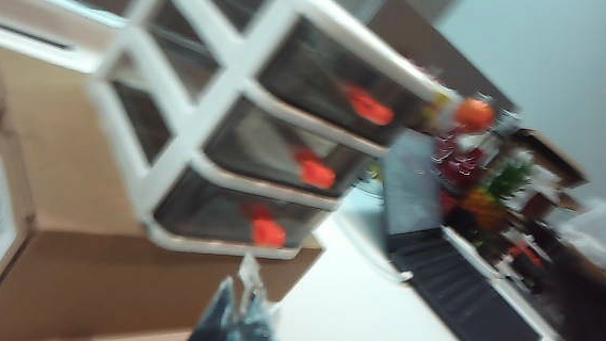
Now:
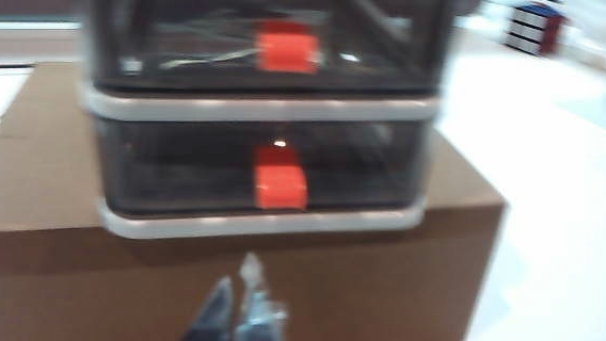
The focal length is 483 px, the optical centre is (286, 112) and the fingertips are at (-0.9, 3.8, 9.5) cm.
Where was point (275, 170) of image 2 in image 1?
[266, 223]
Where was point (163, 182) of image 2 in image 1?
[204, 218]
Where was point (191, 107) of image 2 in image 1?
[254, 186]
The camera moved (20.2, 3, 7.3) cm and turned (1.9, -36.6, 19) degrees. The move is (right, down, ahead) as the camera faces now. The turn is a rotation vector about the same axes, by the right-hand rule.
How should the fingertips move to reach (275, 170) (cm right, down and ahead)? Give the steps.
Match in image 1: (266, 223)
Lens distortion: small
With the camera's turn undone = (266, 223) rotated by (-1.9, 36.6, -19) degrees = (665, 209)
Shift in x = 665 - 275 = 390 px
Pixels from centre = 665 - 286 = 379 px
Depth = (focal length × move right - pixels from centre × move ahead) / shift = (483 × 20.2 - 379 × 7.3) / 390 = (9756.6 - 2766.7) / 390 = 6989.9 / 390 = 17.9 cm
Right of the camera = (x - centre x) × depth / focal length = (275 - 286) × 17.9 / 483 = -0.4 cm
Down from the camera = (y - centre y) × depth / focal length = (170 - 112) × 17.9 / 483 = 2.1 cm
Offset = (right, down, depth) - fingertips = (-0.4, 2.1, 17.9) - (-0.9, 3.8, 9.5) = (0.5, -1.7, 8.4) cm
If I closed now, would that point be between the fingertips? no
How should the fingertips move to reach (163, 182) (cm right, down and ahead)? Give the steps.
Match in image 1: (204, 218)
Lens distortion: small
With the camera's turn undone = (204, 218) rotated by (-1.9, 36.6, -19) degrees = (577, 217)
Shift in x = 577 - 163 = 414 px
Pixels from centre = 577 - 286 = 291 px
Depth = (focal length × move right - pixels from centre × move ahead) / shift = (483 × 20.2 - 291 × 7.3) / 414 = (9756.6 - 2124.3) / 414 = 7632.3 / 414 = 18.4 cm
Right of the camera = (x - centre x) × depth / focal length = (163 - 286) × 18.4 / 483 = -4.7 cm
Down from the camera = (y - centre y) × depth / focal length = (182 - 112) × 18.4 / 483 = 2.7 cm
Offset = (right, down, depth) - fingertips = (-4.7, 2.7, 18.4) - (-0.9, 3.8, 9.5) = (-3.8, -1.1, 8.9) cm
If I closed now, would that point be between the fingertips? no
